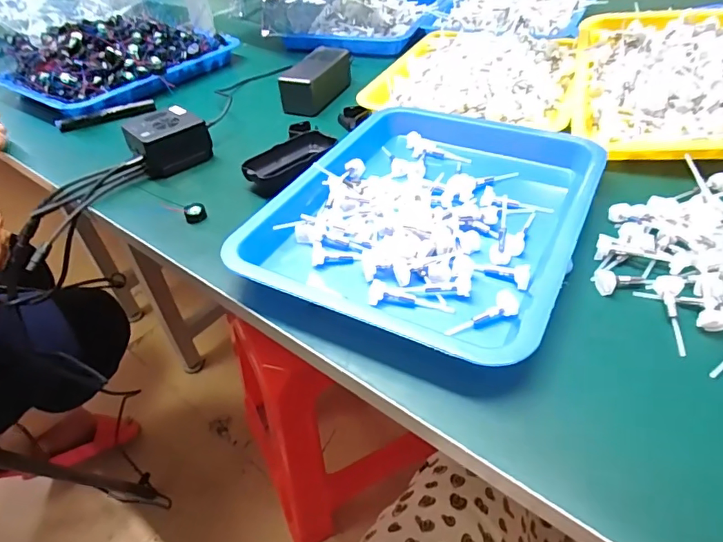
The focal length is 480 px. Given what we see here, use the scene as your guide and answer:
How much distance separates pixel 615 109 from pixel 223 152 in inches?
18.53

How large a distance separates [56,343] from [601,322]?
0.76m

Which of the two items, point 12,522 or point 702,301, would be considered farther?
point 12,522

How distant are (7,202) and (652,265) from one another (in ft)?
2.54

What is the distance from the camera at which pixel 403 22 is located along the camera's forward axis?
0.87 meters

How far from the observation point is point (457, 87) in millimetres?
608

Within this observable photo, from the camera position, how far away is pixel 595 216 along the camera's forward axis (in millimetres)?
463

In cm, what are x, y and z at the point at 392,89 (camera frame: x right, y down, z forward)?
(4.2, -24.9, 66.1)

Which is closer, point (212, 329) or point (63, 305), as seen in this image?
point (63, 305)

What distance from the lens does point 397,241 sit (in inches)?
16.54

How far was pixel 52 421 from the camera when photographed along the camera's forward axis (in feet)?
3.20

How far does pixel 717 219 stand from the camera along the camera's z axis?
1.332 feet

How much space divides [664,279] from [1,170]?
31.18 inches

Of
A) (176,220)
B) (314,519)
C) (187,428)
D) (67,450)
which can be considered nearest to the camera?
(176,220)

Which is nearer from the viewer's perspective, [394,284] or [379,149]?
[394,284]

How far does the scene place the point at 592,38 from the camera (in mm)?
674

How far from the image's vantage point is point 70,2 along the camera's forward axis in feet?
3.55

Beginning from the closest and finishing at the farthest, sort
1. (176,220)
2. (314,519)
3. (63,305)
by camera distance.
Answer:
(176,220)
(63,305)
(314,519)

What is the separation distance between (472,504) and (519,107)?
0.46 meters

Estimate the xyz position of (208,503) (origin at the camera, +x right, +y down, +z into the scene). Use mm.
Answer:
(-338, 513, 1062)

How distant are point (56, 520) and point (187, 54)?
1017 mm

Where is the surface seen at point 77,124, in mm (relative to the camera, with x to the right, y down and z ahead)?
(-407, -210, 689)

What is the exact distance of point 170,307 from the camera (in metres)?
1.20
